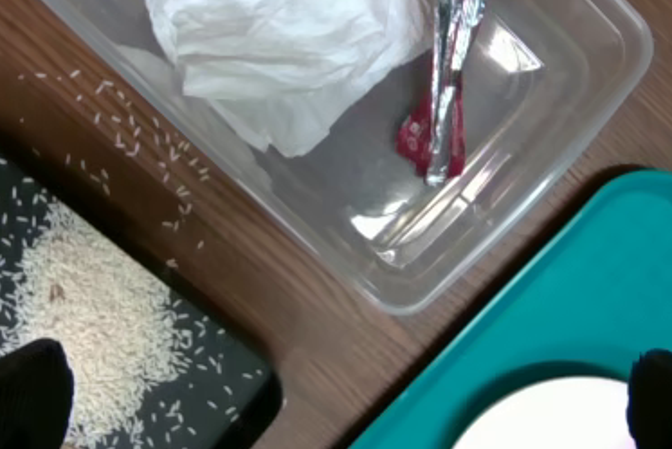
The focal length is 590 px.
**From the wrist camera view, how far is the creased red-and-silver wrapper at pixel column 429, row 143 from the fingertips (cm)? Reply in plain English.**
Estimated at 24.7 centimetres.

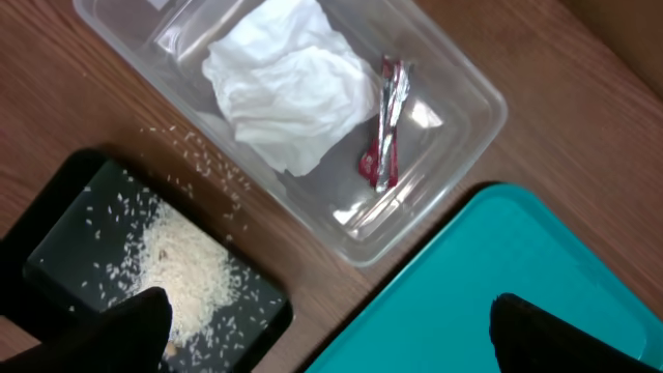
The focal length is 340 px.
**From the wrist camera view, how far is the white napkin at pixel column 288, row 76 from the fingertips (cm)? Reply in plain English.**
Estimated at 27.4 centimetres.

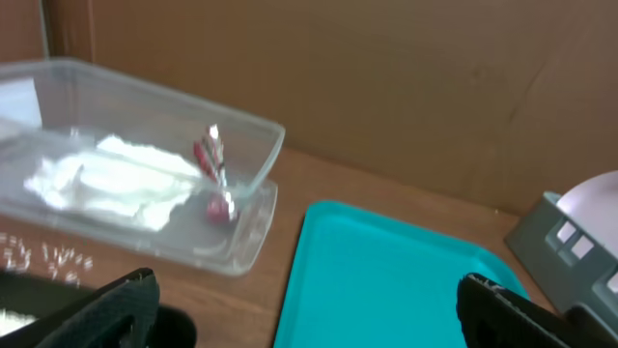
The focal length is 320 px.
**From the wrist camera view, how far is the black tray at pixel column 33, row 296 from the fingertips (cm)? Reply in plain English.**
Estimated at 24.1 centimetres.

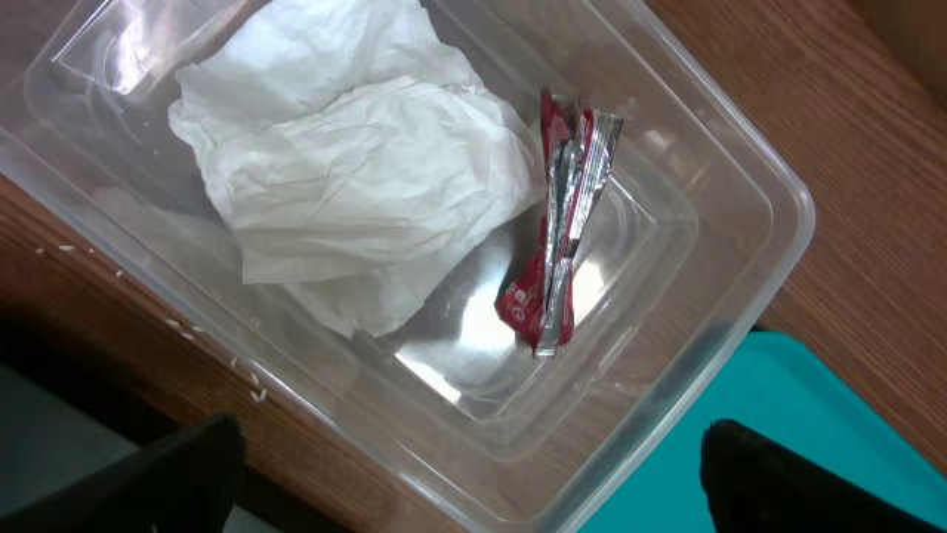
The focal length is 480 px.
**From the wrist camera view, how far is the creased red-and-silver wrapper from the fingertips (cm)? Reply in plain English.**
Estimated at 14.4 centimetres.

